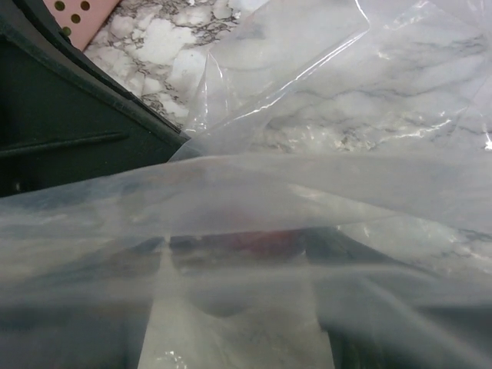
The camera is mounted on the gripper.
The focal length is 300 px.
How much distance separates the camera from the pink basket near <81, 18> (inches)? Approximately 11.1 inches.
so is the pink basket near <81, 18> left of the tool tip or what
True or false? True.
